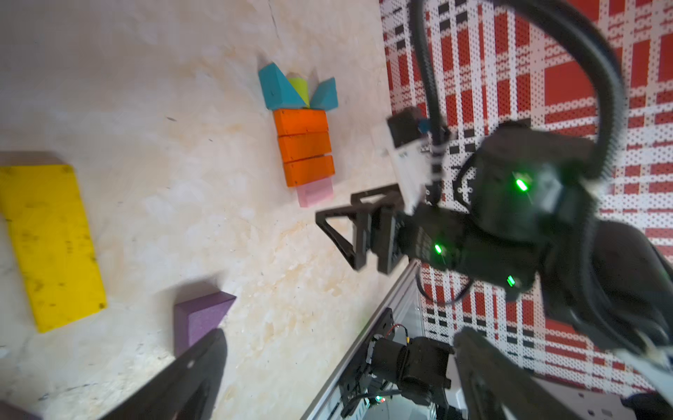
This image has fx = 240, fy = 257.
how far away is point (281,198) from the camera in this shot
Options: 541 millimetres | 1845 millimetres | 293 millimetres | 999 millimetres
293 millimetres
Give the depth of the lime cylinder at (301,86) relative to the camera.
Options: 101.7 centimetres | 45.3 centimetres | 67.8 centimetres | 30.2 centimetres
30.2 centimetres
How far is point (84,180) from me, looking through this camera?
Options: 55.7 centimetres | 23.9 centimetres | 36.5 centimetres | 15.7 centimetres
15.7 centimetres
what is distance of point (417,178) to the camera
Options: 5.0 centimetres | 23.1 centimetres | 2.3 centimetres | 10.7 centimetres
23.1 centimetres
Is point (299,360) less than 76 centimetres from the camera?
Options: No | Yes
Yes
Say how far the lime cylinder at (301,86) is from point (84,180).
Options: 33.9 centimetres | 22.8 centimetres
22.8 centimetres
